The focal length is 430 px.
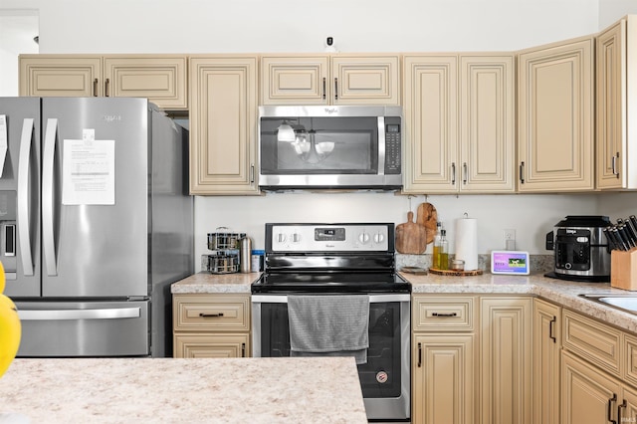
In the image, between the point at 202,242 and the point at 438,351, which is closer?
the point at 438,351

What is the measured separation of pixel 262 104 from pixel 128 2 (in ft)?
4.10

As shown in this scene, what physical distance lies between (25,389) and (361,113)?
204 centimetres

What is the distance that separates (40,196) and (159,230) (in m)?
0.55

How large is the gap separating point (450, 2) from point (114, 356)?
113 inches

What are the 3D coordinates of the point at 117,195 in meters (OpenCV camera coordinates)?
(-0.95, -0.08, 2.06)

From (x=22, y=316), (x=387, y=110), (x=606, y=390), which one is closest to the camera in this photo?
(x=606, y=390)

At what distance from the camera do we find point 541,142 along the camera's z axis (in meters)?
2.39

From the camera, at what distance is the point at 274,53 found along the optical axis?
256cm

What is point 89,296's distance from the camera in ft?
6.72

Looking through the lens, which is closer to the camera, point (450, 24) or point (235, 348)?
point (235, 348)

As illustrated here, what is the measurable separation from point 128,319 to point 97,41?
1.93 meters

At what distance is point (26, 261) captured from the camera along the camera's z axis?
78.9 inches

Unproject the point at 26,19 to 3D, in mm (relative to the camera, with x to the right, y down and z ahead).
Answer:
(-2008, -1324, 2980)

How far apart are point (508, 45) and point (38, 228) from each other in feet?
9.57

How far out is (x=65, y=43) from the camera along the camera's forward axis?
2.89 meters

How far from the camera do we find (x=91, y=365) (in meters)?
0.94

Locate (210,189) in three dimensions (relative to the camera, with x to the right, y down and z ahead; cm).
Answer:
(-63, -13, 253)

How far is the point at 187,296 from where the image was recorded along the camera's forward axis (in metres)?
2.27

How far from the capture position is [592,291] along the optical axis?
1997 millimetres

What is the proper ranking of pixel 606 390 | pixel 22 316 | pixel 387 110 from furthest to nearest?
pixel 387 110 → pixel 22 316 → pixel 606 390

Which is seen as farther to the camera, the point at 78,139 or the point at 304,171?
the point at 304,171

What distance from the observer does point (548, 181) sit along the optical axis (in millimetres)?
2383
